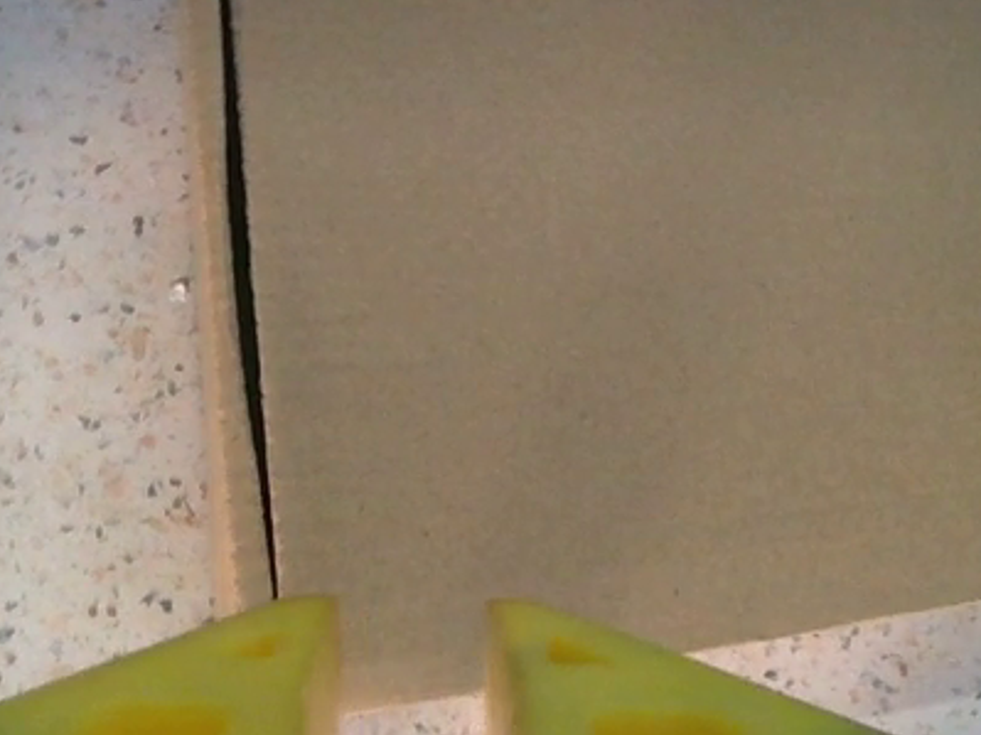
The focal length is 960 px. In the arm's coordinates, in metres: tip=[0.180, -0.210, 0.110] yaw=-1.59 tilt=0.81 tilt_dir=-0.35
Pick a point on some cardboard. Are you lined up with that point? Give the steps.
Cardboard: pixel (674, 296)
Where the gripper would land if it went straight down: (248, 617)
Offset right in the image ≈ 0.070 m
Offset up in the image ≈ 0.058 m
Image right, in the arm's axes = (cos(yaw), sin(yaw)) = (cos(-1.59), sin(-1.59)) = (-0.019, -1.000)
Image up, in the arm's axes = (-sin(yaw), cos(yaw)) = (1.000, -0.019)
Move = offset right × image right + offset up × image up = 0.070 × (-0.019, -1.000) + 0.058 × (1.000, -0.019) = (0.057, -0.071) m
New position = tip + move = (0.180, -0.210) + (0.057, -0.071) = (0.237, -0.281) m
Length of the move = √(0.057² + (-0.071)²) = 0.091 m
Lined up (within 0.02 m)? 0.091 ≥ 0.02, so no
